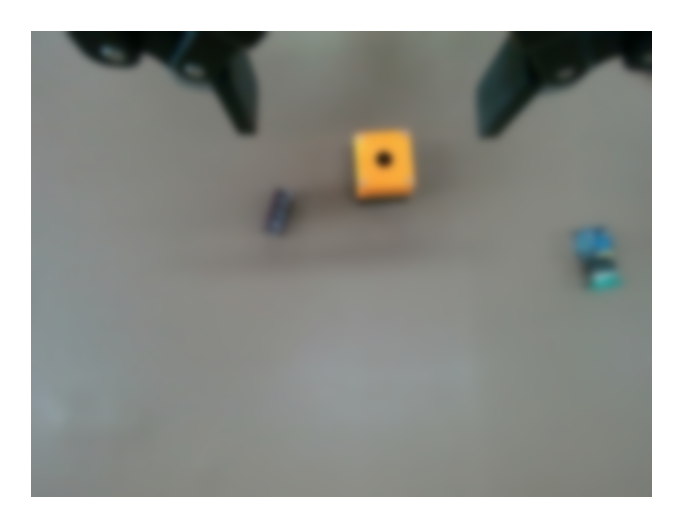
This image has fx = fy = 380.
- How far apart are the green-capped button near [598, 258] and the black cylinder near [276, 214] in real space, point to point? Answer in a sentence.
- That's roughly 427 millimetres.
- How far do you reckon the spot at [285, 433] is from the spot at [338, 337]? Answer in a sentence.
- The distance is about 140 millimetres.
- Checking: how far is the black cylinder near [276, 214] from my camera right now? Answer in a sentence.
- I'd say 513 millimetres.
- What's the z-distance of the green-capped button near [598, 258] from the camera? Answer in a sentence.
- Its depth is about 484 millimetres.
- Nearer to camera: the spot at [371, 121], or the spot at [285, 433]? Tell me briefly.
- The spot at [285, 433], by the look of it.
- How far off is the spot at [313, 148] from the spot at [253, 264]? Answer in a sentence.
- My estimate is 193 millimetres.
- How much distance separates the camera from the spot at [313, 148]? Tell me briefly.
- About 560 millimetres from the camera.
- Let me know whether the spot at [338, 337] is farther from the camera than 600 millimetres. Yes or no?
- No
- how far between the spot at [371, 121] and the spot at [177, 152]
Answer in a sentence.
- The distance is about 298 millimetres.
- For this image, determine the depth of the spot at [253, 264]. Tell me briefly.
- 529 millimetres or so.
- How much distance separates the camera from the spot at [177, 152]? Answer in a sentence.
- Its depth is about 567 millimetres.
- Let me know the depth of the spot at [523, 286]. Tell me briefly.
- Roughly 508 millimetres from the viewpoint.
